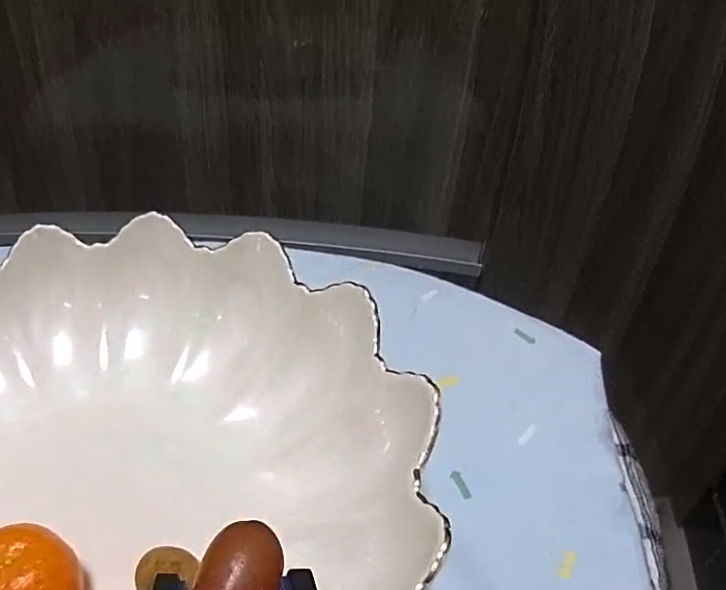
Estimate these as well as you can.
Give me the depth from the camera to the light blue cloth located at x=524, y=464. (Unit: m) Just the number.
0.28
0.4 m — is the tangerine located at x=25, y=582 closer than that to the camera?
Yes
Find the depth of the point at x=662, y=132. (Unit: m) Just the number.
0.48
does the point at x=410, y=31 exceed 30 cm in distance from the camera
Yes
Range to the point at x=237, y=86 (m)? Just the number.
0.47
